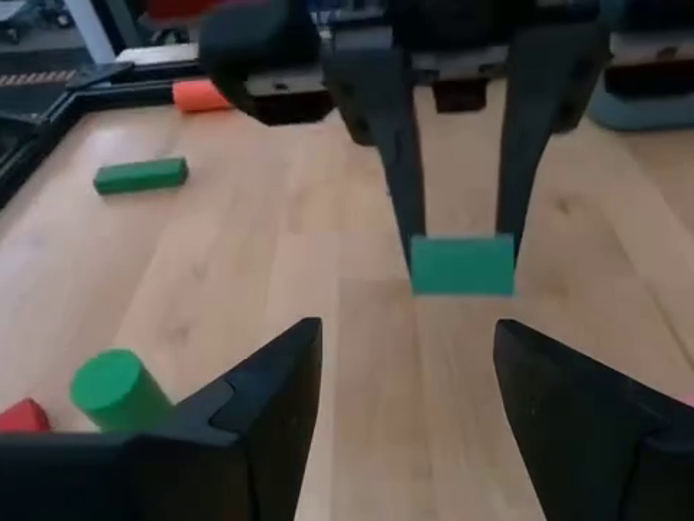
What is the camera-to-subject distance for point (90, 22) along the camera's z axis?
208.6 cm

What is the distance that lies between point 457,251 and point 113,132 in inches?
18.20

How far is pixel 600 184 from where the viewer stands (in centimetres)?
34.8

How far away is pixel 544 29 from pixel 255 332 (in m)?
0.219

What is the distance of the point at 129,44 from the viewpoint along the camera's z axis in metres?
2.131

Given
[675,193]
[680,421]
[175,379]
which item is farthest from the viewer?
[675,193]

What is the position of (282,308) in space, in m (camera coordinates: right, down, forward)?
(-0.040, 0.031, 0.298)

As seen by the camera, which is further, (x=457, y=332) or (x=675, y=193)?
(x=675, y=193)

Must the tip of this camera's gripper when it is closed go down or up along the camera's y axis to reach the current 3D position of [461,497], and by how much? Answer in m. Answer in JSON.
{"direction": "down", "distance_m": 0.086}

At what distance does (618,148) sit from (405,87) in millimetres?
302

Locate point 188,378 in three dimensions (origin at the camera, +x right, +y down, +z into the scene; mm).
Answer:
(-90, 67, 269)

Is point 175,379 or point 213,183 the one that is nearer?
point 175,379

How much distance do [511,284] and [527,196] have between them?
29 millimetres

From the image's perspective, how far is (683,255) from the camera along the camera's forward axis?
28.9 cm

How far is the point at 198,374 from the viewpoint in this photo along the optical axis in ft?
0.887

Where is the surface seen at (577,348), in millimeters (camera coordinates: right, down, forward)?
(127, 48, 252)

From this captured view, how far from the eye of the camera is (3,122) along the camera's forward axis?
18.23 inches

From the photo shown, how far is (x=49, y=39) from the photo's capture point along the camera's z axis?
344.2 centimetres

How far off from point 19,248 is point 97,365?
0.745 ft

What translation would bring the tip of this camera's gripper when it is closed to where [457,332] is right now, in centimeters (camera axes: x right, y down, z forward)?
(5.0, 2.1, 16.0)

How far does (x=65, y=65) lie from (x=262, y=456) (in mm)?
3690

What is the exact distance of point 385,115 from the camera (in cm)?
15.9

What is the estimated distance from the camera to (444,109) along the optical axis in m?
0.203

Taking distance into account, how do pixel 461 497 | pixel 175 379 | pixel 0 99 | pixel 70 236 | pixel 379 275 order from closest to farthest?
pixel 461 497 < pixel 175 379 < pixel 379 275 < pixel 70 236 < pixel 0 99

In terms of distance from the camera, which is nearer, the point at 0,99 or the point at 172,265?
the point at 172,265

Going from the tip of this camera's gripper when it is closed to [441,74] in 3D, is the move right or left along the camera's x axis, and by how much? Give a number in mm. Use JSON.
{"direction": "right", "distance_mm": 21}

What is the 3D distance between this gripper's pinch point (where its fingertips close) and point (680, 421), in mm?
58
